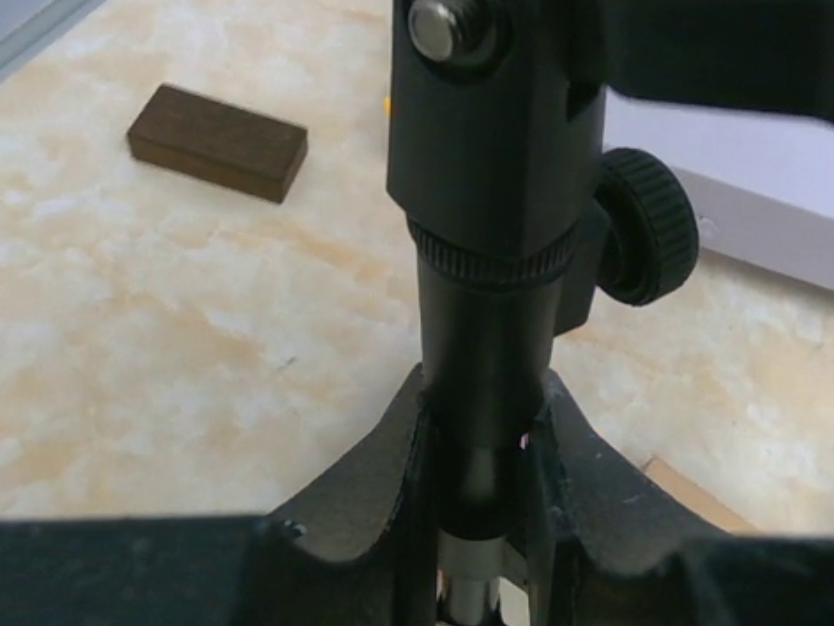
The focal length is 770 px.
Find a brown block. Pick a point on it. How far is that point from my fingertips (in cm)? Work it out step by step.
Where the fingertips would meet: pixel (487, 386), depth: about 14.9 cm
Brown block: pixel (239, 149), depth: about 28.3 cm
Ahead = object depth - fingertip depth = 28.3 - 14.9 = 13.4 cm
Right of the fingertips: about -9.2 cm
Down from the fingertips: about -7.0 cm
Straight-line distance = sqrt(ahead^2 + right^2 + down^2) = sqrt(13.4^2 + (-9.2)^2 + (-7.0)^2) = 17.7 cm
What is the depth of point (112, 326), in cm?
25.2
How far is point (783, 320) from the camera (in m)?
0.311
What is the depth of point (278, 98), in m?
0.320
